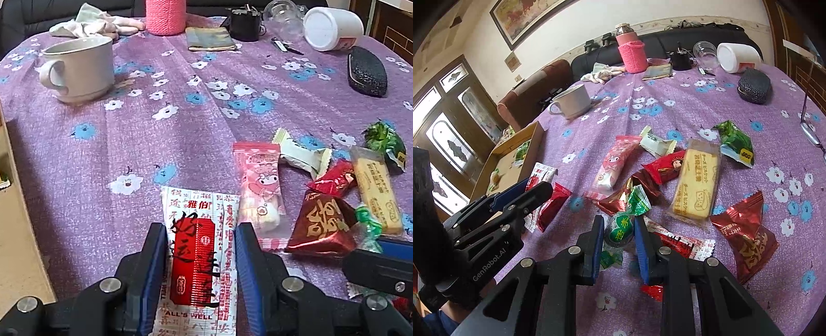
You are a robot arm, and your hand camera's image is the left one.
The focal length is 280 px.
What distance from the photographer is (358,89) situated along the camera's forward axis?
34.8cm

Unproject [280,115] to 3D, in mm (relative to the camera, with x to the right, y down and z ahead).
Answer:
(77, -54, 283)

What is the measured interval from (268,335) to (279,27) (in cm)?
54.7

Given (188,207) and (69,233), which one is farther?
(69,233)

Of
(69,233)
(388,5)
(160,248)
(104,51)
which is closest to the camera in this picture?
(160,248)

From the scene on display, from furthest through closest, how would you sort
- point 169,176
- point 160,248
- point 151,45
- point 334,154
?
point 151,45
point 334,154
point 169,176
point 160,248

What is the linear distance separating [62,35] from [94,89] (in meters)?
0.342

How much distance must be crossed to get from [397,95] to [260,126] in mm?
262

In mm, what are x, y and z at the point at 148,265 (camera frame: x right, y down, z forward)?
(-19, 33, 90)

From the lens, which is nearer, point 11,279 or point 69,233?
point 11,279

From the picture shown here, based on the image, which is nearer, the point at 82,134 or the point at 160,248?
the point at 160,248

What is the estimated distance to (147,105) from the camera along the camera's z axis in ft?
0.969

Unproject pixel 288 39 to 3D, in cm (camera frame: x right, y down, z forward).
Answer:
(16.2, -25.0, 49.4)

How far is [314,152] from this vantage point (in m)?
0.225

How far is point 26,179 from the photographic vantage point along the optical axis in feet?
0.692

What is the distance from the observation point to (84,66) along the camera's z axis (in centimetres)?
26.6

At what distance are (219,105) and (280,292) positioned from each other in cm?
24.5

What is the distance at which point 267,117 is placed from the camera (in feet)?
0.934

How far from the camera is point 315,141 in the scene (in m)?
0.257

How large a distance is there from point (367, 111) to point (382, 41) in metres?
1.204

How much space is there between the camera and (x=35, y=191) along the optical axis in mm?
204

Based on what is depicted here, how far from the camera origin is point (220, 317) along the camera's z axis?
0.105 metres

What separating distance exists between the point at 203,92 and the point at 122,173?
5.67 inches
